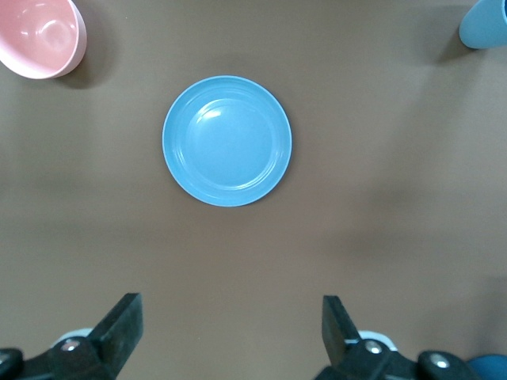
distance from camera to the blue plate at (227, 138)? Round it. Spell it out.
forty-nine centimetres
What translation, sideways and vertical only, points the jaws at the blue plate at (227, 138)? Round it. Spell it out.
three centimetres left, then ten centimetres up
